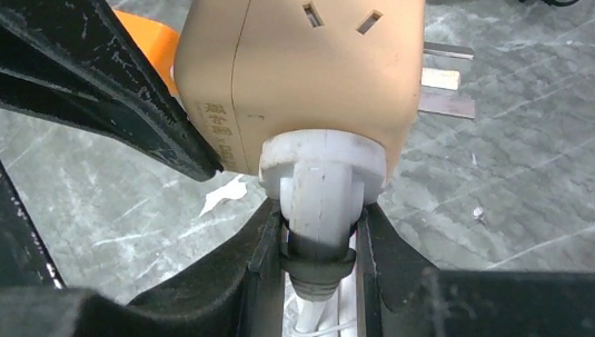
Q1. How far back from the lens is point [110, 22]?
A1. 10.1cm

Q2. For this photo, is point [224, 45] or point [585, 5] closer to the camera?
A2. Point [224, 45]

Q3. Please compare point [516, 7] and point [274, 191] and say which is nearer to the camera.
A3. Point [274, 191]

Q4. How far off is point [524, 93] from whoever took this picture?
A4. 25.6cm

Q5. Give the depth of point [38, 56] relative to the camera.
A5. 11.5cm

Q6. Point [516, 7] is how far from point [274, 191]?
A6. 22.1cm

